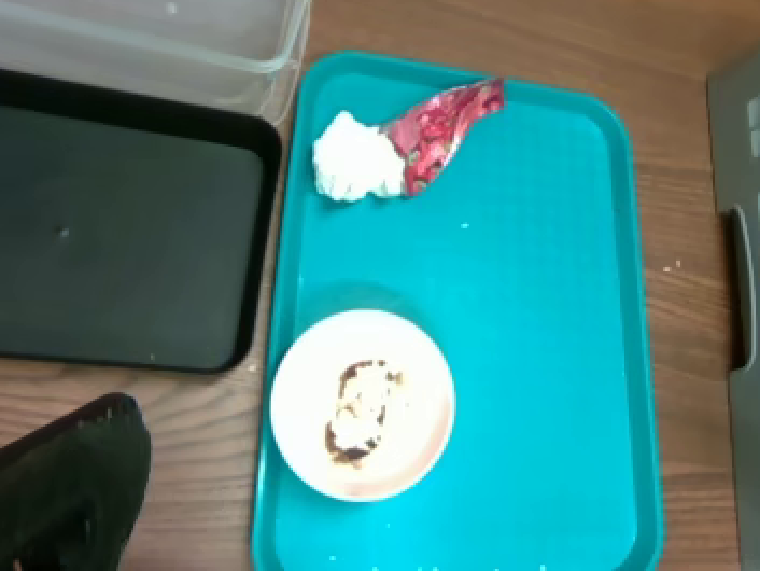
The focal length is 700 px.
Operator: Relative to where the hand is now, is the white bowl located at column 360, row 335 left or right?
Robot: left
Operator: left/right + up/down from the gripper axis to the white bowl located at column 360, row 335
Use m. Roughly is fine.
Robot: left: 0.08 metres / down: 0.23 metres
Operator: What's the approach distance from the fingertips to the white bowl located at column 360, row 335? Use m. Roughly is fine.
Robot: 0.32 metres
